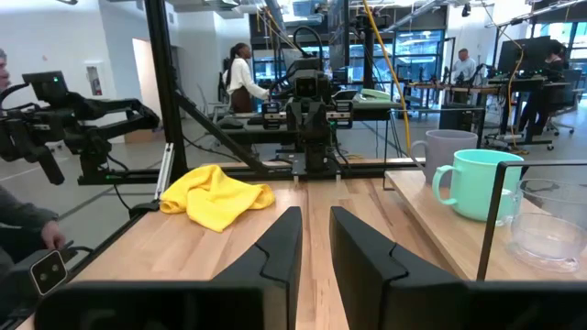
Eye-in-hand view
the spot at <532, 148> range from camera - 3.82m.
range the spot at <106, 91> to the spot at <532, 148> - 6.08m.
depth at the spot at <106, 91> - 4.52m.
